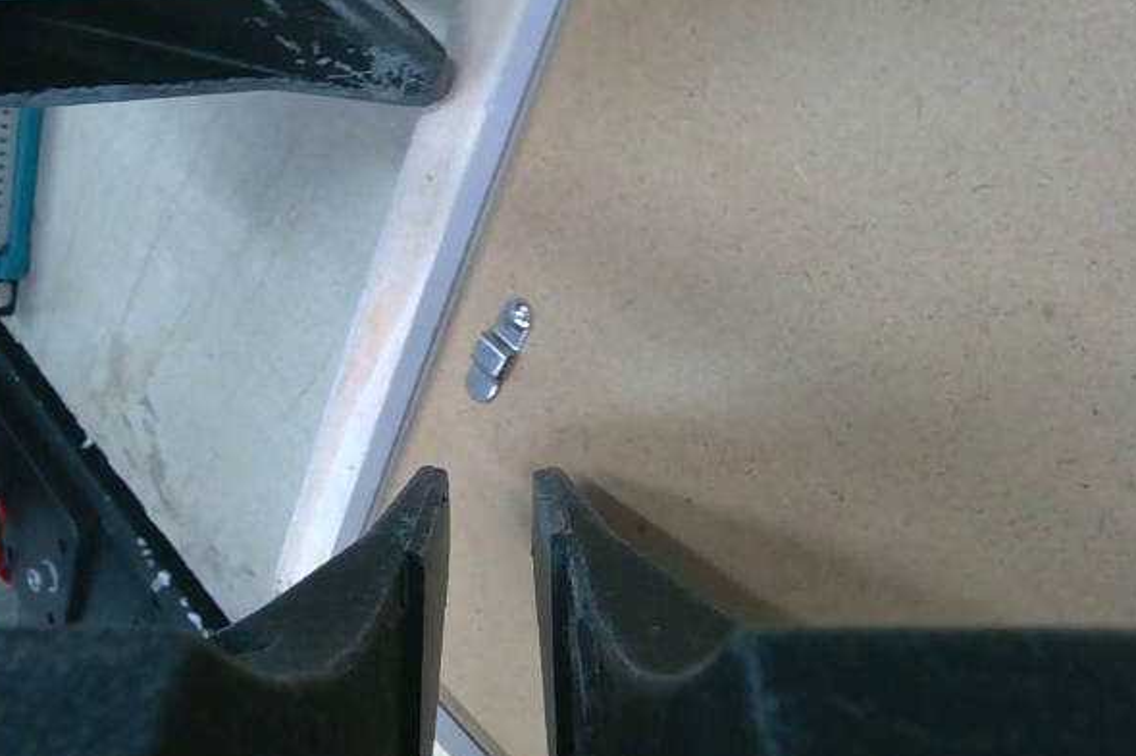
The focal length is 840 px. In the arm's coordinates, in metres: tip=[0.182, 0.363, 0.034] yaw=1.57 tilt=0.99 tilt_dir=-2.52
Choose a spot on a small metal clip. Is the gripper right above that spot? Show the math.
Small metal clip: pixel (497, 347)
Going straight down, the gripper lands at: (547, 467)
Offset right in the picture ≈ -0.009 m
Offset up in the picture ≈ 0.023 m
Picture right, in the arm's axes = (cos(yaw), sin(yaw)) = (cos(1.57), sin(1.57)) = (0.001, 1.000)
Picture up, in the arm's axes = (-sin(yaw), cos(yaw)) = (-1.000, 0.001)
Move = offset right × picture right + offset up × picture up = -0.009 × (0.001, 1.000) + 0.023 × (-1.000, 0.001) = (-0.023, -0.009) m
Target = tip + move = (0.182, 0.363) + (-0.023, -0.009) = (0.159, 0.354) m
Distance to move = √((-0.023)² + (-0.009)²) = 0.025 m
Lined up (within 0.02 m)? 0.025 ≥ 0.02, so no
